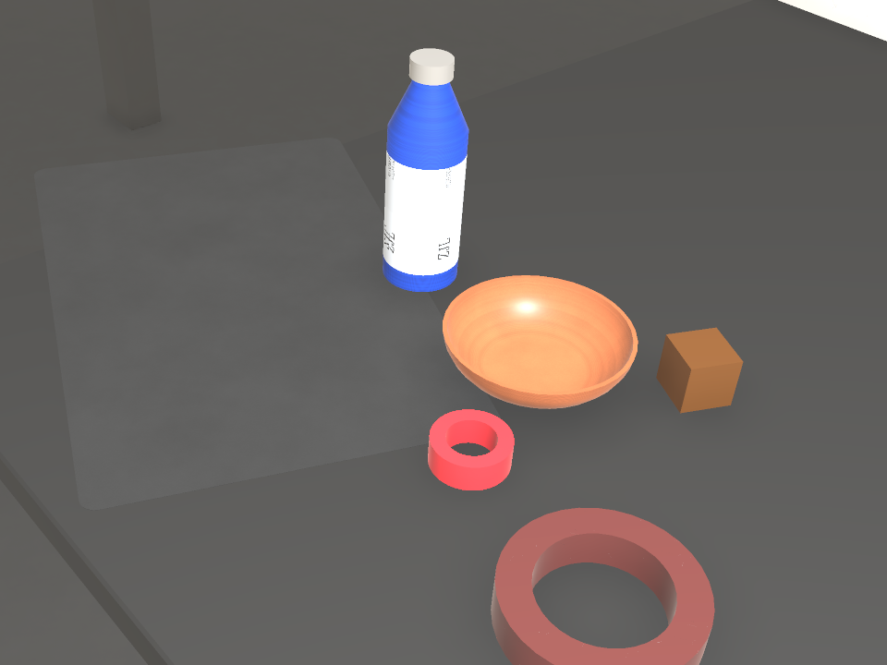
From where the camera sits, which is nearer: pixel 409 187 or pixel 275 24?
pixel 409 187

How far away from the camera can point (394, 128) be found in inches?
29.94

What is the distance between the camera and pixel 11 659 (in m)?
1.38

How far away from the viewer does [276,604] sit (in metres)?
0.59

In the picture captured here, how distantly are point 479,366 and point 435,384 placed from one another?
0.108ft

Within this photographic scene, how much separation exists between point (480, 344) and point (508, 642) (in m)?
0.25

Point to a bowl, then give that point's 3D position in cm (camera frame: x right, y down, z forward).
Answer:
(539, 341), at (6.7, 0.6, 77.9)

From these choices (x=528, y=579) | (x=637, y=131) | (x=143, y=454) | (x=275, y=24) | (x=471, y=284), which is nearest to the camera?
(x=528, y=579)

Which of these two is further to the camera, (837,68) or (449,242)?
(837,68)

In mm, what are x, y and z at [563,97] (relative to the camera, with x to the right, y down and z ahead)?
(118, -233, 1103)

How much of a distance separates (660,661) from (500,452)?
166mm

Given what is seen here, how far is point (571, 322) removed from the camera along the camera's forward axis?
784mm

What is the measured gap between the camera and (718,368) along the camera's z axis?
28.25 inches

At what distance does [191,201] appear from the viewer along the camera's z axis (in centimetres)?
90.5

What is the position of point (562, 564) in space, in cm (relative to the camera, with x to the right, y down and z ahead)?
(6.6, 13.0, 62.2)

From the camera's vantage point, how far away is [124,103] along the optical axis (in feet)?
8.05

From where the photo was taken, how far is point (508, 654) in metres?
0.57

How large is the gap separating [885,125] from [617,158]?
0.29 metres
